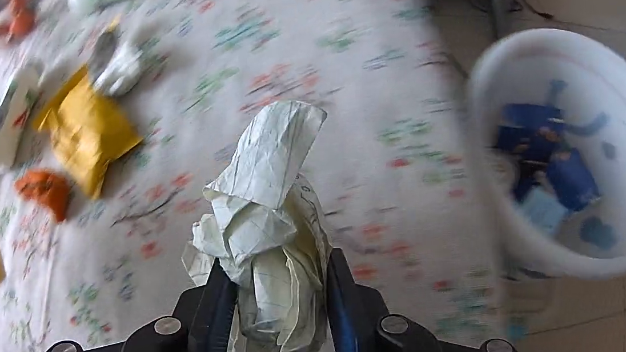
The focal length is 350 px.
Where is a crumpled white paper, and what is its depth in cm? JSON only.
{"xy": [271, 220], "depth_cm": 9.7}
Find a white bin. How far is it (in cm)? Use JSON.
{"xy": [530, 226], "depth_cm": 16.0}
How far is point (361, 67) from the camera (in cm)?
20.9
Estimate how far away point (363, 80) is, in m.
0.204
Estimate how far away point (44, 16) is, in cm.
35.7
